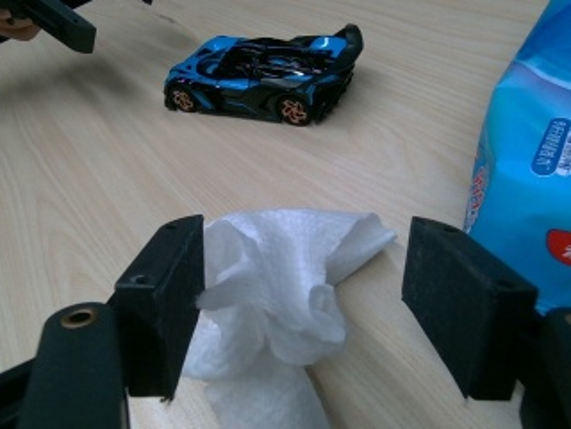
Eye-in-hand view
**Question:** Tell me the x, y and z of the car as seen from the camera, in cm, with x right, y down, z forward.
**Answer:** (0.3, -8.4, 24.1)

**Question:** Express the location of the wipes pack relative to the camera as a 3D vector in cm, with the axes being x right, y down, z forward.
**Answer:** (7.9, 0.1, 10.5)

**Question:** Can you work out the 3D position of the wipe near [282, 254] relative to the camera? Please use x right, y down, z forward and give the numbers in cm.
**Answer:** (0.6, 1.4, 13.6)

